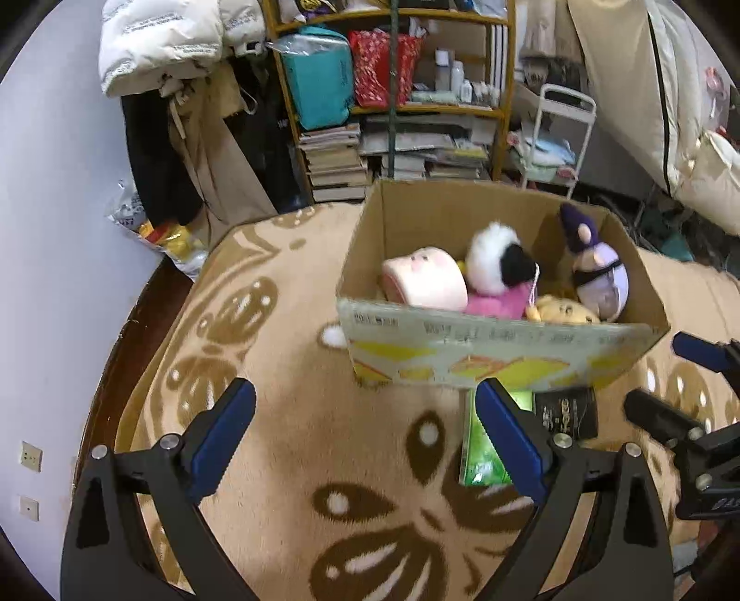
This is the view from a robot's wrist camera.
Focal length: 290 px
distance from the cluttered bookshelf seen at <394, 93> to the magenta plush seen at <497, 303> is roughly 68.6 cm
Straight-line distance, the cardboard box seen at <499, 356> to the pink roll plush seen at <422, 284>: 7.9 cm.
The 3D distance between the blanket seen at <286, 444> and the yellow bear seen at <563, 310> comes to 25.5 cm.
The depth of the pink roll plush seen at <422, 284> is 21.1 cm.
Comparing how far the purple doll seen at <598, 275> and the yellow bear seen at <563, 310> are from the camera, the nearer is the purple doll.
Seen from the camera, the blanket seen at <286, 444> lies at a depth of 20.8 cm.
